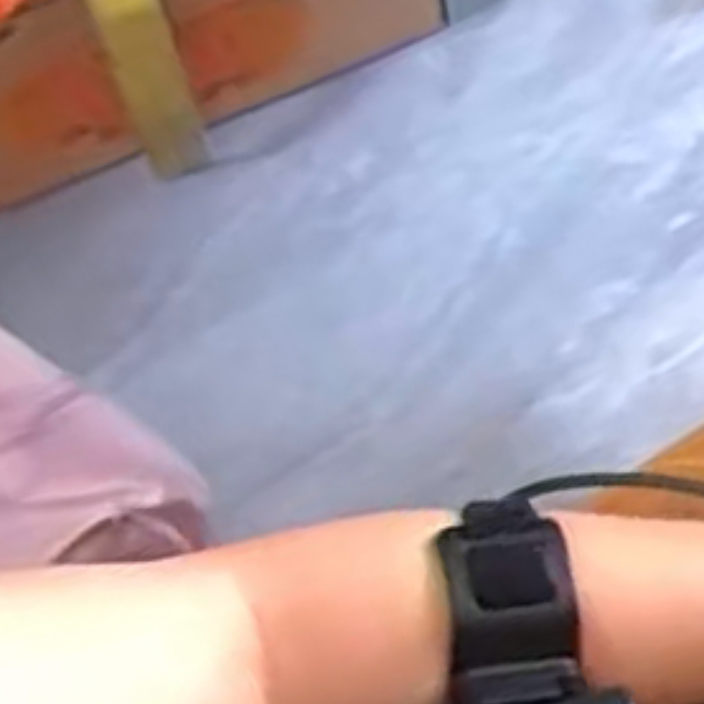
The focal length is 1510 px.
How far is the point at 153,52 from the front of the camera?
120.3 centimetres

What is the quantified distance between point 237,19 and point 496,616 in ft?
2.82

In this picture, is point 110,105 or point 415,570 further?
point 110,105

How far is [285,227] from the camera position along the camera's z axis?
1.28 m

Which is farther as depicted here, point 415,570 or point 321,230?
point 321,230

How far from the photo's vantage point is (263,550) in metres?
0.44

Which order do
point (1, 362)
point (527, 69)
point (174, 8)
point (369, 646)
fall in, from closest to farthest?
1. point (369, 646)
2. point (1, 362)
3. point (174, 8)
4. point (527, 69)

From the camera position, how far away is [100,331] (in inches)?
48.65

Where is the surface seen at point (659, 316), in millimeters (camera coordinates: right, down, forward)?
(241, -27, 1174)

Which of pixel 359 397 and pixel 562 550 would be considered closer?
pixel 562 550

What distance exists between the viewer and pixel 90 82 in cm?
120.0

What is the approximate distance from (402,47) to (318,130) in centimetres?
10.6

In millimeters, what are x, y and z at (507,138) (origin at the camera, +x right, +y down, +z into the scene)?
(132, -181, 1266)

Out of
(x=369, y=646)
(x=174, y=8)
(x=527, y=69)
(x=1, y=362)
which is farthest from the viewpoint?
(x=527, y=69)

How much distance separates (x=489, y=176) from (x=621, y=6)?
0.675 ft

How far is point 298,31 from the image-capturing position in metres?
1.23

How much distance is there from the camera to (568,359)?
46.31 inches

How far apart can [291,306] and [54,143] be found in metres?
0.23

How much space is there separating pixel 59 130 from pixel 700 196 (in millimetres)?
527

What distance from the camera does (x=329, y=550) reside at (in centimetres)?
43.3

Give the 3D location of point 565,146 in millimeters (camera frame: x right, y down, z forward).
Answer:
(181, -174, 1261)

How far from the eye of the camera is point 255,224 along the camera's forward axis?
127.7cm

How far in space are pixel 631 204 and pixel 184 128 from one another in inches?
15.01
